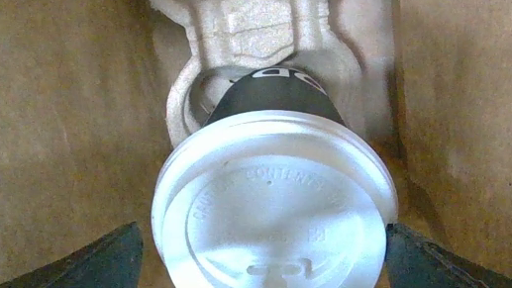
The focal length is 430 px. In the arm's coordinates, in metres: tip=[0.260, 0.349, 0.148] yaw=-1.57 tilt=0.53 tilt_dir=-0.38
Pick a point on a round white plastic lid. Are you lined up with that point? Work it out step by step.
Round white plastic lid: at (275, 202)
Where the gripper would land: (261, 232)
Offset right in the image ≈ 0.003 m
Offset up in the image ≈ 0.016 m
Image right, in the arm's axes = (cos(yaw), sin(yaw)) = (cos(-1.57), sin(-1.57)) = (0.001, -1.000)
Image up, in the arm's axes = (-sin(yaw), cos(yaw)) = (1.000, 0.001)
Move = offset right × image right + offset up × image up = 0.003 × (0.001, -1.000) + 0.016 × (1.000, 0.001) = (0.016, -0.003) m
Goal = tip + move = (0.260, 0.349) + (0.016, -0.003) = (0.276, 0.346) m
Distance to move = √(0.016² + (-0.003)²) = 0.016 m
Lined up (within 0.02 m)? 0.016 < 0.02, so yes
